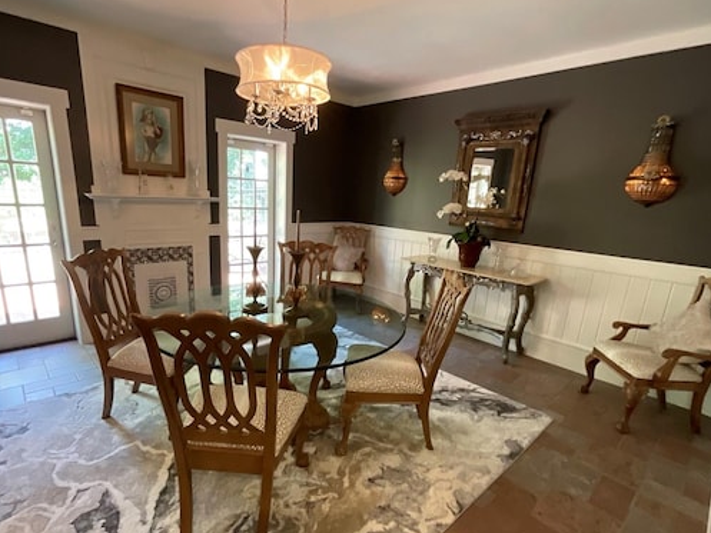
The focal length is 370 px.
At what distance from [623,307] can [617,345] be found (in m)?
0.48

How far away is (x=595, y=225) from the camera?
3058mm

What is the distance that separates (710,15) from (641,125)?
0.63 meters

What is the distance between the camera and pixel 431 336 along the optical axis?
209cm

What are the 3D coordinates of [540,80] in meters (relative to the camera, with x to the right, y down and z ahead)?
(1.50, -1.52, 3.27)

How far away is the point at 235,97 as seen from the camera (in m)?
3.57

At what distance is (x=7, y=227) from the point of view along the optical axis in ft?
8.69

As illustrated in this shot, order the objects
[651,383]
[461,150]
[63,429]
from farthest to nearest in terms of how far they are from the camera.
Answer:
[461,150] > [651,383] > [63,429]

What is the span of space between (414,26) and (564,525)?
3.00 metres

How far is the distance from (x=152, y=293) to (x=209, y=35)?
2.21m

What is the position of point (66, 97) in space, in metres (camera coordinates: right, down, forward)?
(-2.15, -1.24, 2.66)

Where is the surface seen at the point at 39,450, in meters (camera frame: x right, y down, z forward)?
(-1.64, 0.96, 1.72)

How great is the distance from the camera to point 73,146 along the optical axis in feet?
8.99

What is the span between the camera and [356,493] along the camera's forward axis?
165 centimetres

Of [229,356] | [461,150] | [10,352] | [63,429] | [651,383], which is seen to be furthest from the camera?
[461,150]

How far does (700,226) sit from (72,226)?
4.53m

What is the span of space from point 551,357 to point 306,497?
2.58 meters

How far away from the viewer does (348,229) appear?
15.1 feet

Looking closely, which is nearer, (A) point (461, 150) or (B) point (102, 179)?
(B) point (102, 179)

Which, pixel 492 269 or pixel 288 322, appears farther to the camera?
pixel 492 269

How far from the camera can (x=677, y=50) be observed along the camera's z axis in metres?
2.67

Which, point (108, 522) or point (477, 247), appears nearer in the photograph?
point (108, 522)

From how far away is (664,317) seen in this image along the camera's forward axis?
2.77 meters
